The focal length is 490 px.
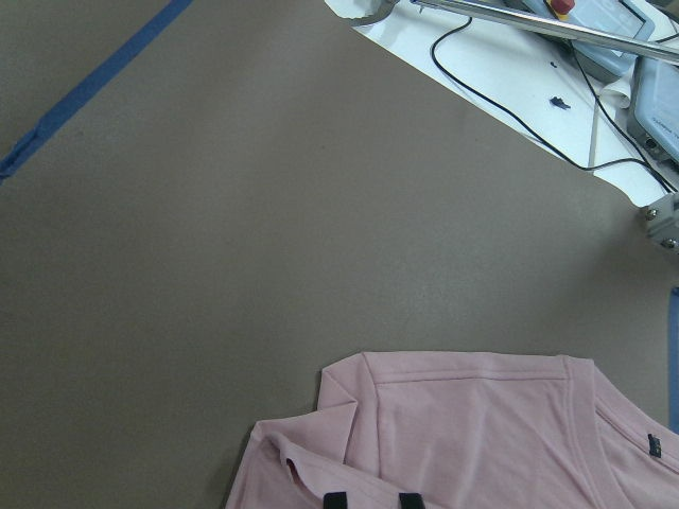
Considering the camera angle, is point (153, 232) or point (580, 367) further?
point (580, 367)

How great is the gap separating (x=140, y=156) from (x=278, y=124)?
8.3cm

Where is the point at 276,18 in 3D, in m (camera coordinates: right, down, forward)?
(-0.043, -0.163, 0.335)

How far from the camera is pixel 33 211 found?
22.0cm

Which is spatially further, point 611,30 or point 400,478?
point 611,30

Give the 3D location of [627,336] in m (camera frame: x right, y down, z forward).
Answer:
(0.192, 0.053, 0.329)

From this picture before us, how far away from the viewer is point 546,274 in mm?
326

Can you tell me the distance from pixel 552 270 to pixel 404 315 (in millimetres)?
123

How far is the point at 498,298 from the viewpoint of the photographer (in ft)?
0.988

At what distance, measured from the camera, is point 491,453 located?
0.253m

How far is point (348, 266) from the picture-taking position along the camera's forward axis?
27.1 cm

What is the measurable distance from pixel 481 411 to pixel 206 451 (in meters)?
0.142

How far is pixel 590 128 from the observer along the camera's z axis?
2.035 ft

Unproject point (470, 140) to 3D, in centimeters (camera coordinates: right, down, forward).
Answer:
(9.4, -8.5, 35.7)

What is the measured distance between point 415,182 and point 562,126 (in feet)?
1.237

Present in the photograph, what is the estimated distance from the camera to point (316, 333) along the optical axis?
24.7cm

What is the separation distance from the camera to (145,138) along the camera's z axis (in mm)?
258

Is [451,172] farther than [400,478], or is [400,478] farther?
[451,172]

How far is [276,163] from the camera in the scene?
0.926ft

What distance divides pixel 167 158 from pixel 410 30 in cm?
41.2

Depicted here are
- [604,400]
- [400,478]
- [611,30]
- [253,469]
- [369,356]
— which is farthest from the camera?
[611,30]

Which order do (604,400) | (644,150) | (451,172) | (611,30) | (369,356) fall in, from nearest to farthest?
(369,356) < (604,400) < (451,172) < (644,150) < (611,30)

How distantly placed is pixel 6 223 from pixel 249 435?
0.140 metres
